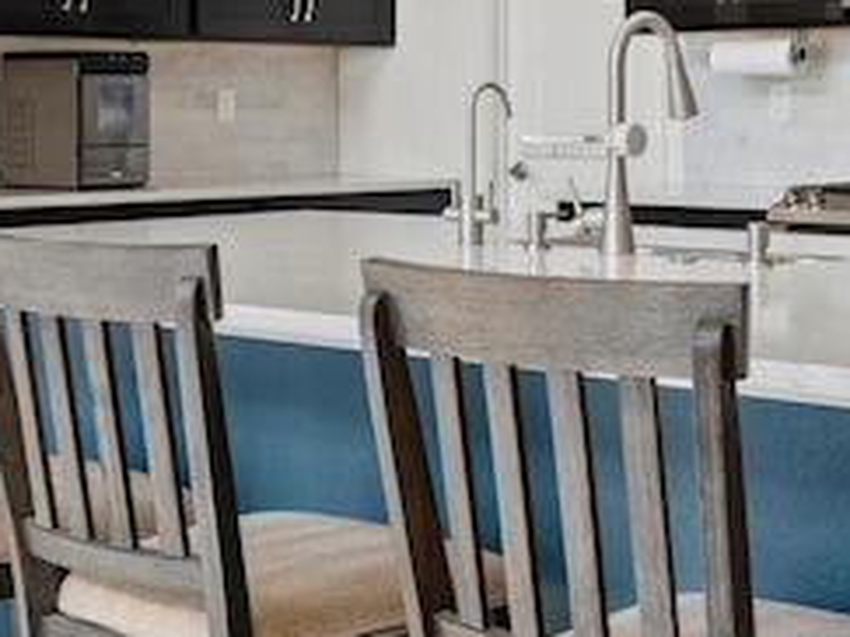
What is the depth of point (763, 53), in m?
5.688
